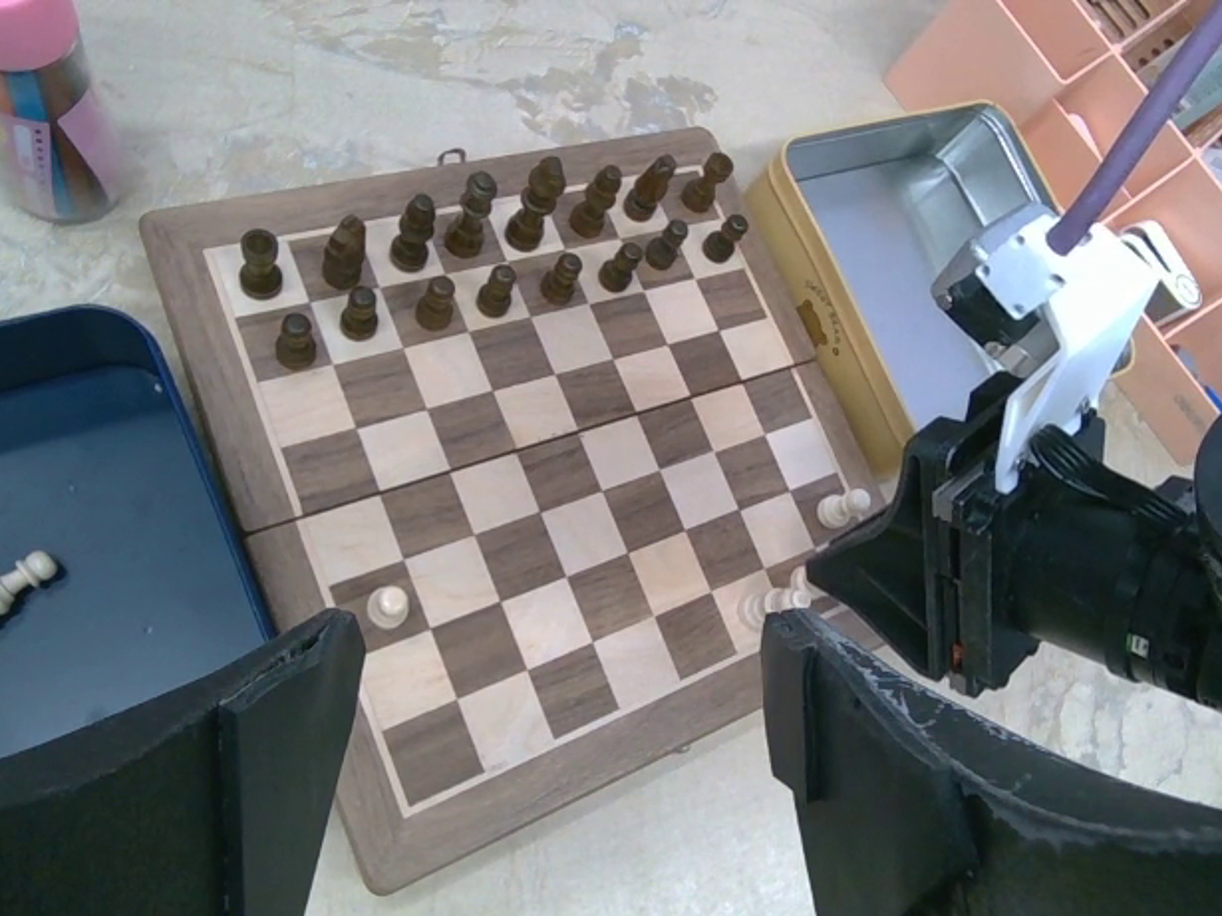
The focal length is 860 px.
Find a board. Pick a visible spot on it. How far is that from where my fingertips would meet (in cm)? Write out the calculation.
Where the fingertips would meet: pixel (572, 630), depth ≈ 14.8 cm
Board: pixel (527, 547), depth ≈ 36.2 cm
Forward = object depth - fingertip depth = 36.2 - 14.8 = 21.4 cm
Right of the fingertips ≈ -3.0 cm
Down from the fingertips ≈ 0.1 cm
Distance = sqrt(forward^2 + right^2 + down^2) = sqrt(21.4^2 + (-3.0)^2 + 0.1^2) = 21.6 cm
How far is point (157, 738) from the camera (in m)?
0.086
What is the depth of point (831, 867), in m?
0.114
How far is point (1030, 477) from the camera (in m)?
0.264
